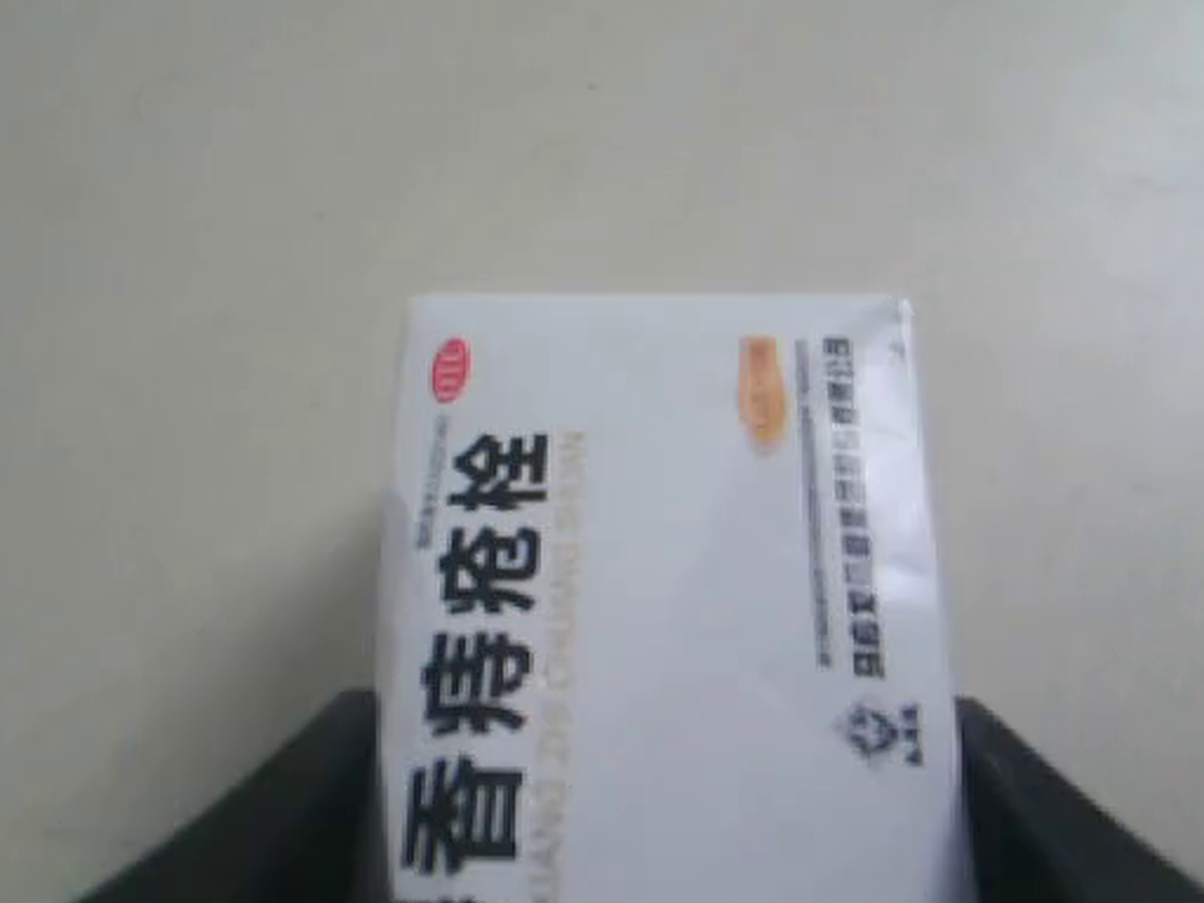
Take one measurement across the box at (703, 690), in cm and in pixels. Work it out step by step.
Physical size ~ 4.8 cm
Endpoints: (377, 690), (951, 690)
Size in the image = 951 - 377 = 574 px
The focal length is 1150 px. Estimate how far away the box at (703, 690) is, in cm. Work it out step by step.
Depth = focal length * physical size / size in the image = 1150 * 4.8 / 574 = 9.6 cm
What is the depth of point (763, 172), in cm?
19.8
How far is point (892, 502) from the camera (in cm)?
10.4
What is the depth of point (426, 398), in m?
0.107
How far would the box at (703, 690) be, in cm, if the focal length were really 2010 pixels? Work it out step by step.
Depth = focal length * physical size / size in the image = 2010 * 4.8 / 574 = 16.8 cm
